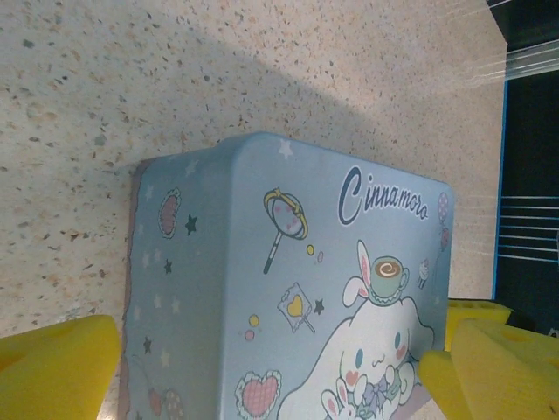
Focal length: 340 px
forward reach from the gripper tips to the tin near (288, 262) - 0.02 meters.
